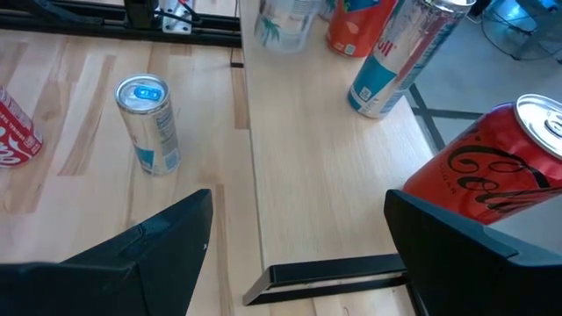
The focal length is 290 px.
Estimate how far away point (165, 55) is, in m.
0.514
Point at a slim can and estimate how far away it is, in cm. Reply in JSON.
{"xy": [141, 91], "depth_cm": 29.2}
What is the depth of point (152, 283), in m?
0.064
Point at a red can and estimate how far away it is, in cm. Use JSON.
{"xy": [493, 175], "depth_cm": 17.8}
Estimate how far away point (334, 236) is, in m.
0.235
